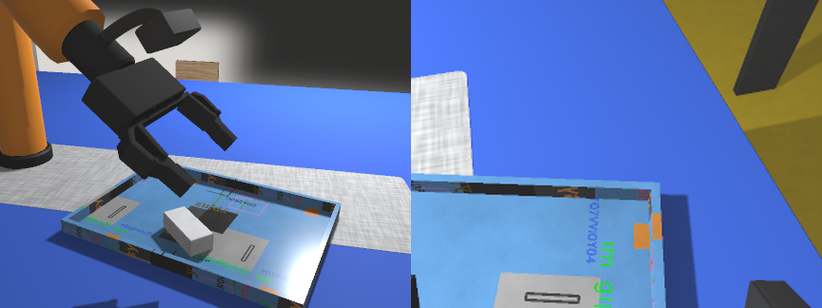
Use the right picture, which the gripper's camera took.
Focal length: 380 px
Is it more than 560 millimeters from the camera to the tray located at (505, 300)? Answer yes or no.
no

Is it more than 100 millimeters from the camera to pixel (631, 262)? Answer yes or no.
yes

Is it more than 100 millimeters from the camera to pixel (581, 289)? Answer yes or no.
yes

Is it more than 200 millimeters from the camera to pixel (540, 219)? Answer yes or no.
yes

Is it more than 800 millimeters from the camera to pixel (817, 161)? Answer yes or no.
yes

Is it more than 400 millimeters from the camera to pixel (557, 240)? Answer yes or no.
no

